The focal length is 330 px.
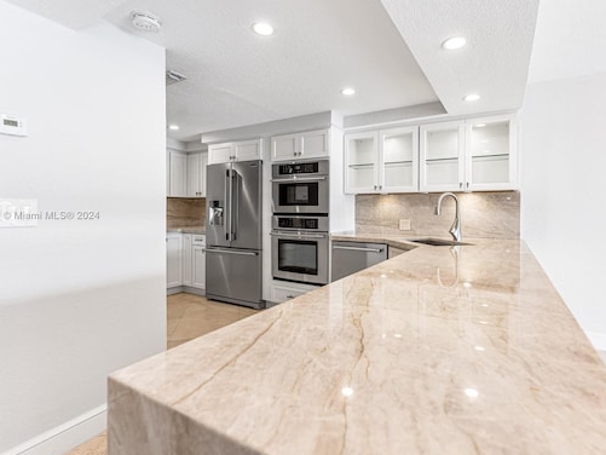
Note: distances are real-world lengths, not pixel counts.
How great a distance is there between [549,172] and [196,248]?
14.1ft

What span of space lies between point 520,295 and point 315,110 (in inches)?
118

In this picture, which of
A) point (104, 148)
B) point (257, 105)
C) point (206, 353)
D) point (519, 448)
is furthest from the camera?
point (257, 105)

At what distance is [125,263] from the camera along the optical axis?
2.02 m

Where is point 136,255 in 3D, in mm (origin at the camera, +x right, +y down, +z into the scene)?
(-977, 164, 2063)

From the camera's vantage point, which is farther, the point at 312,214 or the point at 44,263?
the point at 312,214

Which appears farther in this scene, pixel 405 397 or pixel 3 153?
pixel 3 153

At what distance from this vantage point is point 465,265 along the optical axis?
1504 mm

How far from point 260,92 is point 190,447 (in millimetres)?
2981

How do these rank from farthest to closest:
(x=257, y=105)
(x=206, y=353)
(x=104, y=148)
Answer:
1. (x=257, y=105)
2. (x=104, y=148)
3. (x=206, y=353)

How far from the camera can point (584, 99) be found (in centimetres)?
262

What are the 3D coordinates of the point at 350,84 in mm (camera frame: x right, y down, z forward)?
(410, -1223, 2744)

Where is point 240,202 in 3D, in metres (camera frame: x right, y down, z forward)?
(-0.77, -0.32, 4.21)

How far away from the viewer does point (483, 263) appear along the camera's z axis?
1.56 meters

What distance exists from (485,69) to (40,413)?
120 inches

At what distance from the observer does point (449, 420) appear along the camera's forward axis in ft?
1.23

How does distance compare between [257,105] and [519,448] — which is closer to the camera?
[519,448]

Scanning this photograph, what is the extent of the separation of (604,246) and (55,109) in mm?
3947

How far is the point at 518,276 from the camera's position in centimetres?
122

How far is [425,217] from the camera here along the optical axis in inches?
138

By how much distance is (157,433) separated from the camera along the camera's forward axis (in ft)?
1.46

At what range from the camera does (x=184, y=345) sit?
63 centimetres

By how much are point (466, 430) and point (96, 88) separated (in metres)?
2.21
